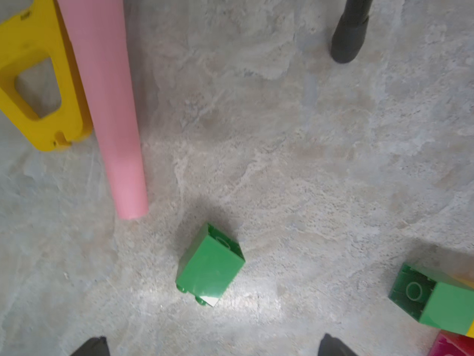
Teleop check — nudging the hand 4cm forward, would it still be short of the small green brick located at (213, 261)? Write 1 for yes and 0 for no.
1
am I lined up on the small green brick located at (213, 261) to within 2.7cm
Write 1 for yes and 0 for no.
1
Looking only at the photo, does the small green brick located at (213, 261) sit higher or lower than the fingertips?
higher
